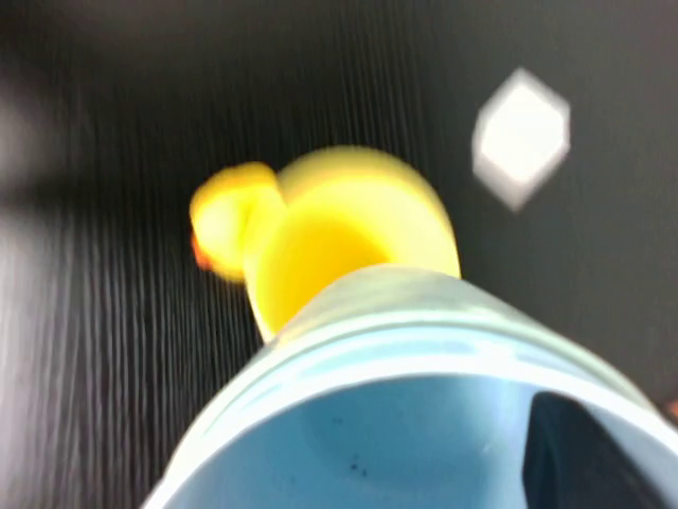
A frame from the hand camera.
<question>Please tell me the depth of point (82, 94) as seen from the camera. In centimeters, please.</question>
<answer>37.2cm</answer>
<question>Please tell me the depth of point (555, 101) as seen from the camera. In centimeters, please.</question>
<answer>39.7cm</answer>
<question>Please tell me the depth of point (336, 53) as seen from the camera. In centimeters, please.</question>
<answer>40.0cm</answer>
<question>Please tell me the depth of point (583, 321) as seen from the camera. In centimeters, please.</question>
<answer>36.0cm</answer>
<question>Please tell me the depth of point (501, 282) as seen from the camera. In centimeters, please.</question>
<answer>36.5cm</answer>
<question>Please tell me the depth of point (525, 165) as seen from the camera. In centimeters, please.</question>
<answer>38.3cm</answer>
